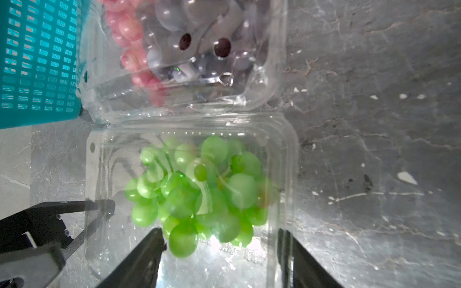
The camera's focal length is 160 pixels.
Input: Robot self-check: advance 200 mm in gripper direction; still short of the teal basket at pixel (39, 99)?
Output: no
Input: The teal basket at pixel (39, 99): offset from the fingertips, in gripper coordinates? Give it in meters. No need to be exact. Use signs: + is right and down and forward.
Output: -0.26, -0.04, 0.17
